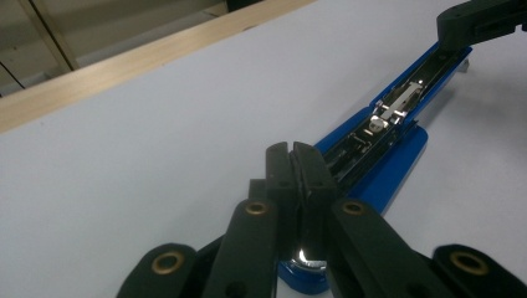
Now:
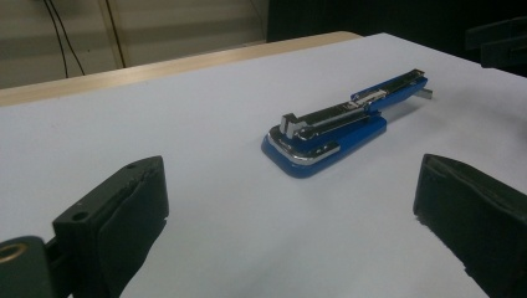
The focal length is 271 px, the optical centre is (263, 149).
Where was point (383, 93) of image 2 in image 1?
[417, 89]
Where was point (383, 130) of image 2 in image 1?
[425, 148]
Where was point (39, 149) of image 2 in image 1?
out of view
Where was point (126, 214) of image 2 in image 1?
on the gripper
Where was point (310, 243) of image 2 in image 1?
out of view
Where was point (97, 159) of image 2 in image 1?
out of view
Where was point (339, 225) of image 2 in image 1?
out of view
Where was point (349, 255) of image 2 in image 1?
out of view
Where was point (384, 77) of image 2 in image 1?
[393, 46]
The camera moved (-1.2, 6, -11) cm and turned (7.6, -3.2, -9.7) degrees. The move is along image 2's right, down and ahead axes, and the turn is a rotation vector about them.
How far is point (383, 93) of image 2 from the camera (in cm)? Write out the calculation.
Same point in image 1: (417, 89)
Lens distortion: small
Corrected for the turn = (417, 89) rotated by (-7.6, 3.2, 9.7) degrees = (440, 153)
Disparity in y = 153 − 93 = 60 px
Pixels from centre = 153 − 149 = 4 px
Depth = (focal length × move down − pixels from centre × move ahead) ÷ disparity = (271 × 6 − 4 × (-11)) ÷ 60 = (1626 − (-44)) ÷ 60 = 1670 ÷ 60 = 27.8 cm
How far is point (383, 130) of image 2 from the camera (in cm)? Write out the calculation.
Same point in image 1: (425, 148)
Lens distortion: small
Corrected for the turn = (425, 148) rotated by (-7.6, 3.2, 9.7) degrees = (444, 215)
Disparity in y = 215 − 130 = 85 px
Pixels from centre = 215 − 149 = 66 px
Depth = (focal length × move down − pixels from centre × move ahead) ÷ disparity = (271 × 6 − 66 × (-11)) ÷ 85 = (1626 − (-726)) ÷ 85 = 2352 ÷ 85 = 27.7 cm
